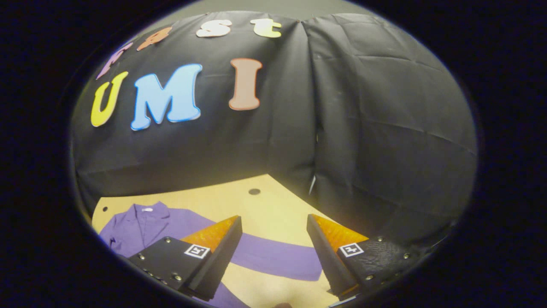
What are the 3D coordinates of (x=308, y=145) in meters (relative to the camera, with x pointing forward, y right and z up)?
(0.742, 0.190, 0.078)

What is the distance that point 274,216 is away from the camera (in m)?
0.425

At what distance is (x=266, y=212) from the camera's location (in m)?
0.447

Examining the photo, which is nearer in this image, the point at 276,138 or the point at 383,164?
the point at 383,164

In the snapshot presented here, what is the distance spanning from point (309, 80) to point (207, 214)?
0.864 meters

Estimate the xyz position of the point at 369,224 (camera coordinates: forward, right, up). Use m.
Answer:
(0.510, 0.498, -0.400)

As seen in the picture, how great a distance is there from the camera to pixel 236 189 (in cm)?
60.1

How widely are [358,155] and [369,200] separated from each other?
260mm

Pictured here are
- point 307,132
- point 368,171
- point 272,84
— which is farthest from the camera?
point 307,132

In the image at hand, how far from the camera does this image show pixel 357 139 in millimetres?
555

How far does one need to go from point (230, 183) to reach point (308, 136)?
494mm

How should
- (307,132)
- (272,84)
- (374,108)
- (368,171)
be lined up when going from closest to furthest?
(374,108) → (368,171) → (272,84) → (307,132)

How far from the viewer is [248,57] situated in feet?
1.608

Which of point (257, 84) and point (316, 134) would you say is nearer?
point (257, 84)

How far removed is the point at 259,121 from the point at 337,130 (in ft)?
1.304

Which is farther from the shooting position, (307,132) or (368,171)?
(307,132)

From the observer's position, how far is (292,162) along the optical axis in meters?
0.764

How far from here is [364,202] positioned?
552mm

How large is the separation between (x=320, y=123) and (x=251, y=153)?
423 millimetres

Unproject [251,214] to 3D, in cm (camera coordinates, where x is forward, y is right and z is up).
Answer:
(43.2, -7.8, -22.5)

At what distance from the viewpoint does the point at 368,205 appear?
1.746 feet

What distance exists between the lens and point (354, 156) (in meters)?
0.583

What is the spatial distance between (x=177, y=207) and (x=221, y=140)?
0.389 metres
